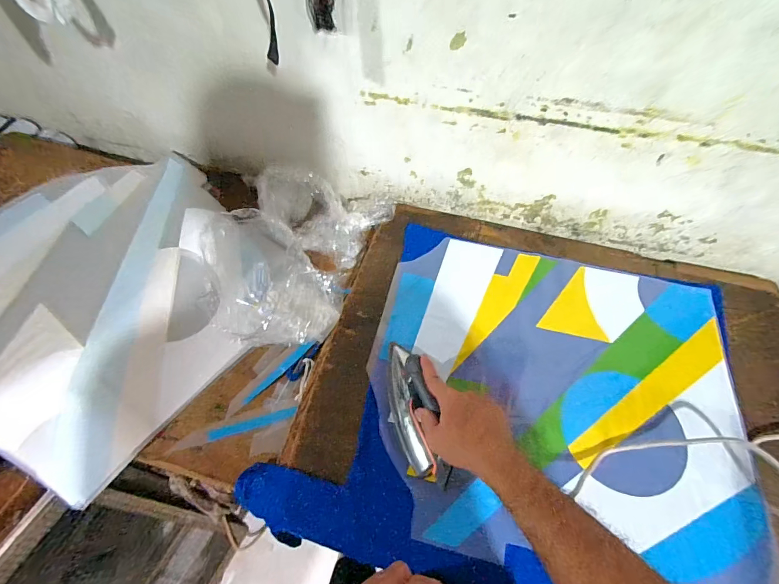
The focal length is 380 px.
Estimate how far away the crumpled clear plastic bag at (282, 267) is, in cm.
71.8
